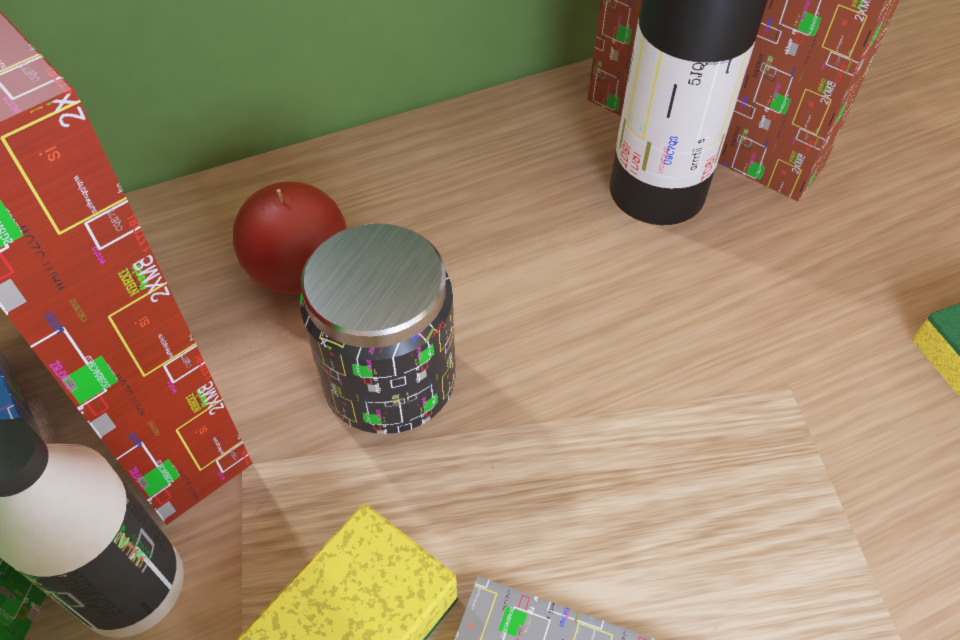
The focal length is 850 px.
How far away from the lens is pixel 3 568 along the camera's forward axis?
441 millimetres

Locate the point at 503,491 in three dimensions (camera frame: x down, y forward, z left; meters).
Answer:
(0.105, 0.521, -0.014)

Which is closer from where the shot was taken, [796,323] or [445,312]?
[445,312]

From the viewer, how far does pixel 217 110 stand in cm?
65.1

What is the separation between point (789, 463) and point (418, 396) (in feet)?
0.775

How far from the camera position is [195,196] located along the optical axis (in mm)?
668

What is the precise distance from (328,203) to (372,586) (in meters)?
0.261

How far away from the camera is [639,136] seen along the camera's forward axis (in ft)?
1.957

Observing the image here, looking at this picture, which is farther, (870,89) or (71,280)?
(870,89)

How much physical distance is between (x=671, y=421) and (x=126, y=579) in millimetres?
332

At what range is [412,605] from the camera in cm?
44.2

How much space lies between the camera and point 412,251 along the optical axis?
1.605ft

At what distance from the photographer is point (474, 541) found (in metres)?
0.503

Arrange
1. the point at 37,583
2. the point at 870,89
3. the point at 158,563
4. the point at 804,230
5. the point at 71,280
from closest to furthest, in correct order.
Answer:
1. the point at 71,280
2. the point at 37,583
3. the point at 158,563
4. the point at 804,230
5. the point at 870,89

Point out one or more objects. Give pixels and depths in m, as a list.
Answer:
- jar (380, 326): 0.458 m

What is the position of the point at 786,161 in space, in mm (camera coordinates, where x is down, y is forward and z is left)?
(-121, 647, -233)

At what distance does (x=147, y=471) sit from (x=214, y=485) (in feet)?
0.200

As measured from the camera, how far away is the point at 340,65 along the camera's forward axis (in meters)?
0.667
